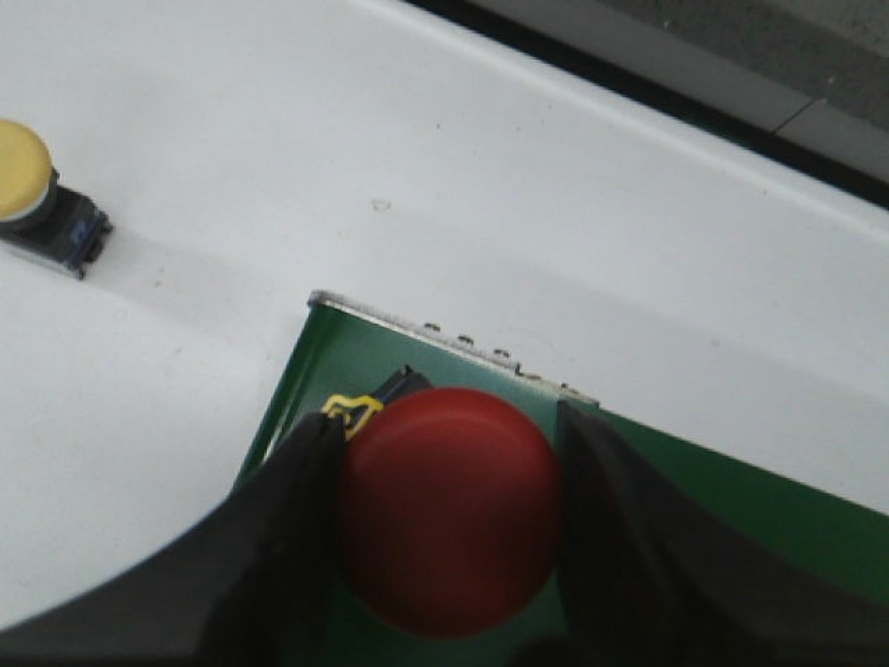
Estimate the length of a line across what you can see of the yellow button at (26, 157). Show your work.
Actual size: about 3.0 cm
Edge pixels: (26, 128), (26, 211)
Apparent size = 211 - 128 = 83 px
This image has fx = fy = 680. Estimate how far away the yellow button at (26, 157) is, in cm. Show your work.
Distance = focal length * actual size / apparent size = 680 * 3.0 / 83 = 24.6 cm
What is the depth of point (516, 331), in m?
0.330
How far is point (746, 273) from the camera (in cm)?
36.1
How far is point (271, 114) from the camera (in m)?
0.340
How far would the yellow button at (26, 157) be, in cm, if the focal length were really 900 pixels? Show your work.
Distance = focal length * actual size / apparent size = 900 * 3.0 / 83 = 32.5 cm
